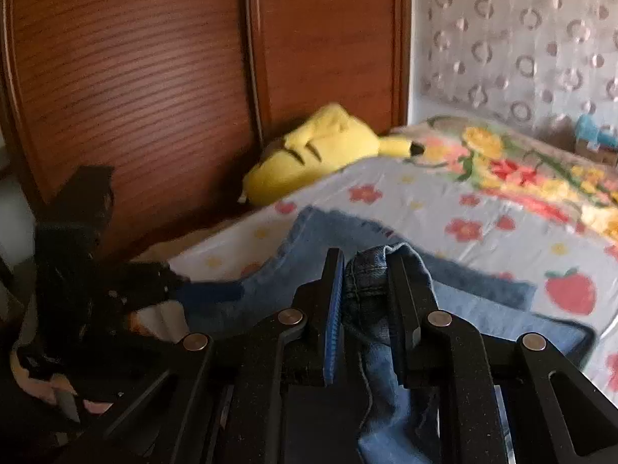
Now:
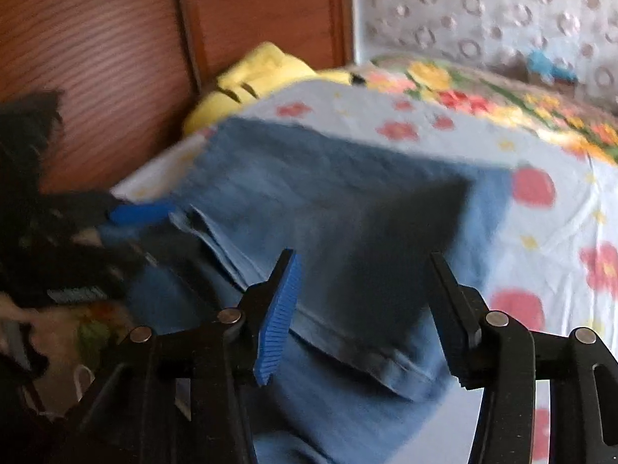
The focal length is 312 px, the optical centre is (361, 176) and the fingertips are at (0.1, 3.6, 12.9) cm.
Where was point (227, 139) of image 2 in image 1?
[310, 233]
